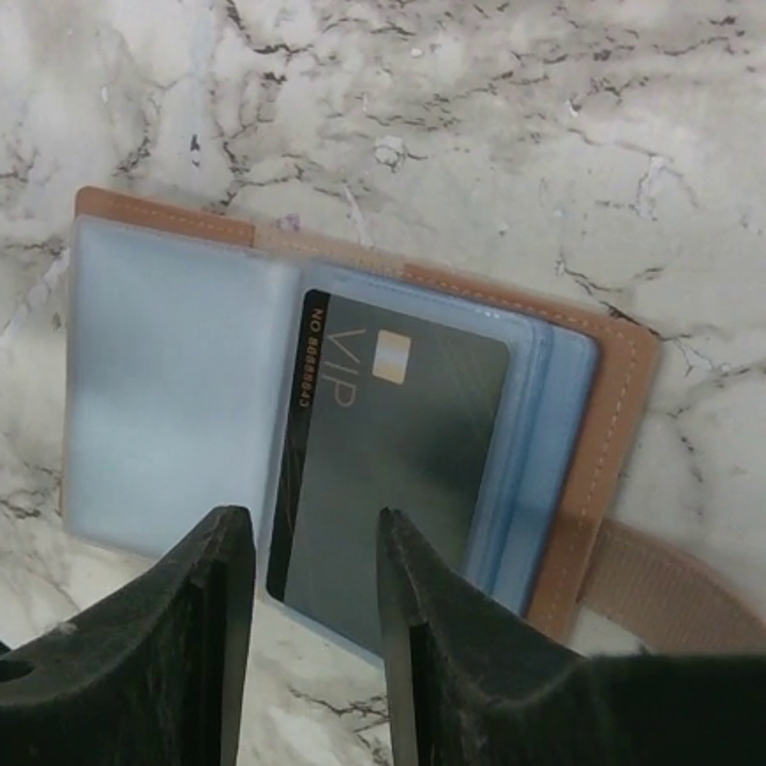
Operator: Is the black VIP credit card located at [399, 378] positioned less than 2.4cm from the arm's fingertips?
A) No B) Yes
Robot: A) No
